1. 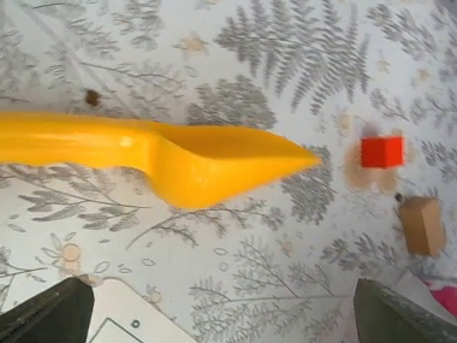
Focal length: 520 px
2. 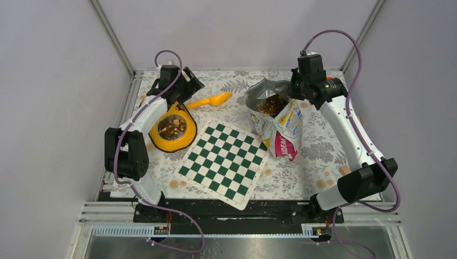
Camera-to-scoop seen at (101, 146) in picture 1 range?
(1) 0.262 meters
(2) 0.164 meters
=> (1)
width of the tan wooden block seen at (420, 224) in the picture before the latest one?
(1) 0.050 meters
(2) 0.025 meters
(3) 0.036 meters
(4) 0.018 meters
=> (3)
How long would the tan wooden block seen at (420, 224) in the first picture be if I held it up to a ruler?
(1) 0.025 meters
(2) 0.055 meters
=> (2)
